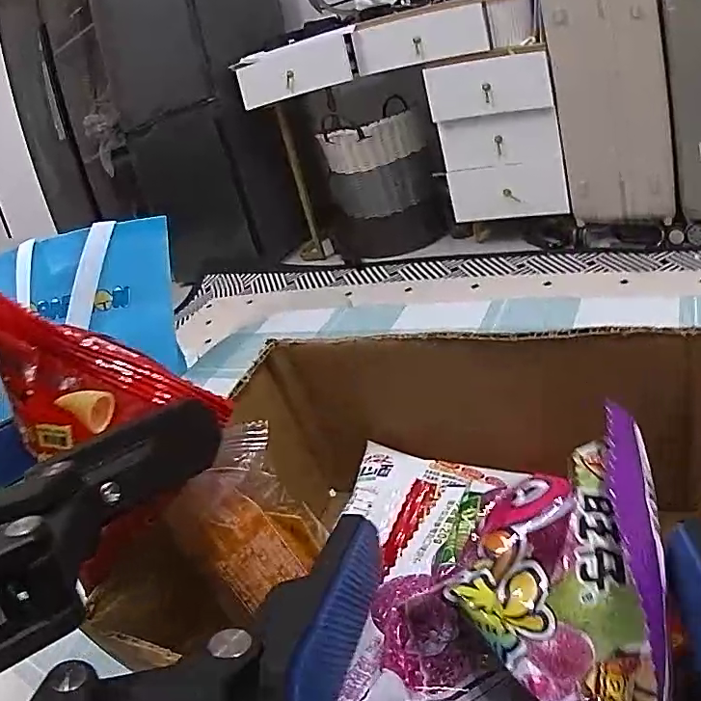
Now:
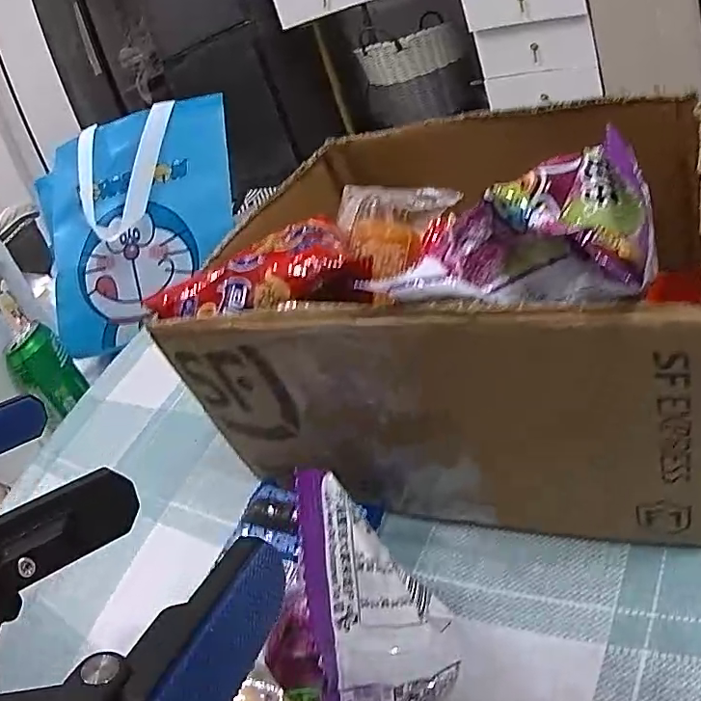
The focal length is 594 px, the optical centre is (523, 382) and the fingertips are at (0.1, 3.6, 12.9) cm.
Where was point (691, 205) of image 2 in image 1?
[696, 475]
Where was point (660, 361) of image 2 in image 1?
out of view
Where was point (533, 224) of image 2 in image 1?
[515, 667]
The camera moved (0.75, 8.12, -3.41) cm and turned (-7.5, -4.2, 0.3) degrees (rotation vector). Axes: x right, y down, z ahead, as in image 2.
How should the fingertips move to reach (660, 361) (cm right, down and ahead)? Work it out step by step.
Same point in image 1: out of view, so can't triangulate
Depth by eye ≈ 14.3 cm
Right of the camera = (x - centre x) · depth / focal length = (660 - 523) · 14.3 / 594 = 3.3 cm
Down from the camera = (y - centre y) · depth / focal length = (361 - 382) · 14.3 / 594 = -0.5 cm
From the fingertips = (right, down, depth) - fingertips = (3.3, -0.5, 14.3) - (0.1, 3.6, 12.9) = (3.2, -4.1, 1.4) cm
Would closing now pinch that exact spot? no
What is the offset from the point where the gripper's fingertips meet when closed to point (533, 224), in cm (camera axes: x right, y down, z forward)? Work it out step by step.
Same point in image 1: (515, 667)
Lens distortion: noticeable, but triangulation still works here
Corrected for the turn = (515, 667) rotated by (7.5, 4.2, -0.3) degrees = (559, 577)
Shift in y = 577 - 224 = 353 px
Pixels from centre = 577 - 382 = 195 px
Depth = (focal length · move down - pixels from centre · move ahead) / shift = (594 · 8.12 - 195 · (-3.41)) / 353 = (4823.28 - (-664.95)) / 353 = 5488.23 / 353 = 15.5 cm
Right of the camera = (x - centre x) · depth / focal length = (533 - 523) · 15.5 / 594 = 0.3 cm
Down from the camera = (y - centre y) · depth / focal length = (224 - 382) · 15.5 / 594 = -4.1 cm
From the fingertips = (right, down, depth) - fingertips = (0.3, -4.1, 15.5) - (0.1, 3.6, 12.9) = (0.2, -7.7, 2.6) cm
Would closing now pinch that exact spot? no
